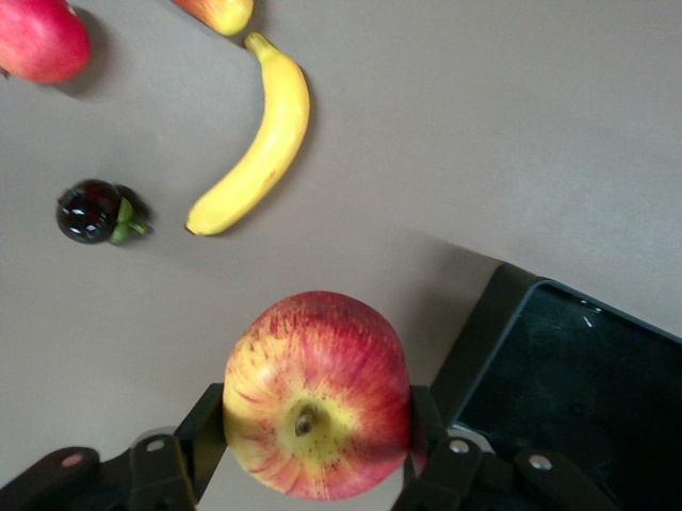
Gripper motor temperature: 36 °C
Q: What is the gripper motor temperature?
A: 36 °C
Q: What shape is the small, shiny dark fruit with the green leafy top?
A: Round
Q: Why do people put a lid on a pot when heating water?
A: A lid keeps the heat in, so the water boils sooner.
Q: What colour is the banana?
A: The banana is yellow.
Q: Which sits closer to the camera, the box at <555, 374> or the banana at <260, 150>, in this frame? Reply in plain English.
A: Comparing how far the box at <555, 374> and the banana at <260, 150> are from the camera, the nearer is the banana.
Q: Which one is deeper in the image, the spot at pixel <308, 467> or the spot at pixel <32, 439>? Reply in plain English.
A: For the spot at pixel <32, 439> versus the spot at pixel <308, 467>, the deeper object is the spot at pixel <32, 439>.
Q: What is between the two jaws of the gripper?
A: An apple
